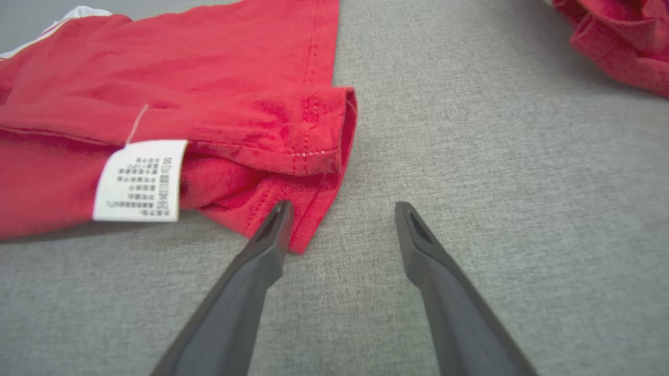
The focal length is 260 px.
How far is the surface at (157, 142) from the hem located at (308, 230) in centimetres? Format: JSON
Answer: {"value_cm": 6.7}
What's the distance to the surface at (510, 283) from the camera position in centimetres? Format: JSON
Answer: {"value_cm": 9.3}
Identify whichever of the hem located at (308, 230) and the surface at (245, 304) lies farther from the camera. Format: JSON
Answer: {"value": "hem located at (308, 230)"}
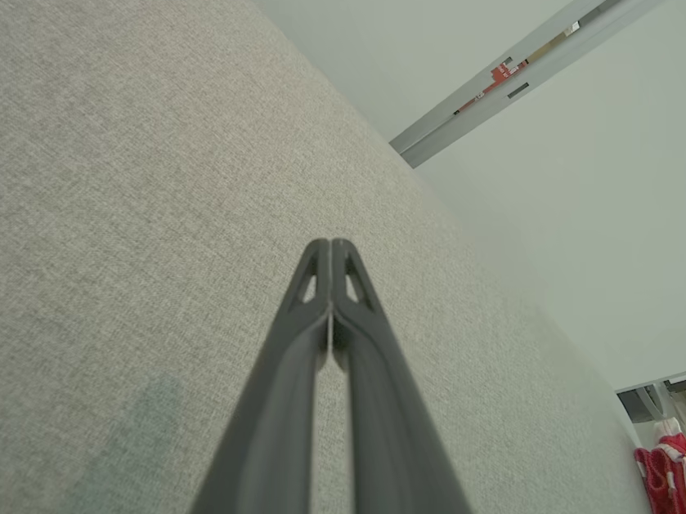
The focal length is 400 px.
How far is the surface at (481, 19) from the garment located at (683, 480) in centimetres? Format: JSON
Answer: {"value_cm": 66.0}
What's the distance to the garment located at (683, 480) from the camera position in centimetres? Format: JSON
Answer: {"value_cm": 48.2}
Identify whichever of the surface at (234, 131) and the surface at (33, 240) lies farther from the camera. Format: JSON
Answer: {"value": "surface at (234, 131)"}
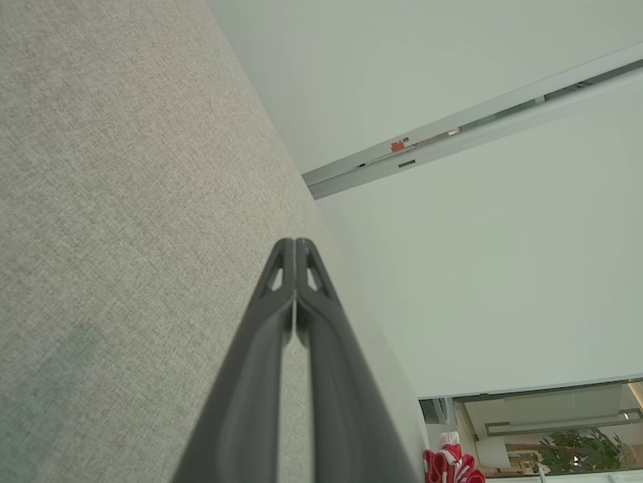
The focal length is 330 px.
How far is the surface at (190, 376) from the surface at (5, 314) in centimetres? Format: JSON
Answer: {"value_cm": 9.5}
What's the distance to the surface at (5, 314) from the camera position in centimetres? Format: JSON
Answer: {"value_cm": 10.7}
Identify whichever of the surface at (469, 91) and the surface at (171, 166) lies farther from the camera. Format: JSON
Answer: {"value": "surface at (469, 91)"}
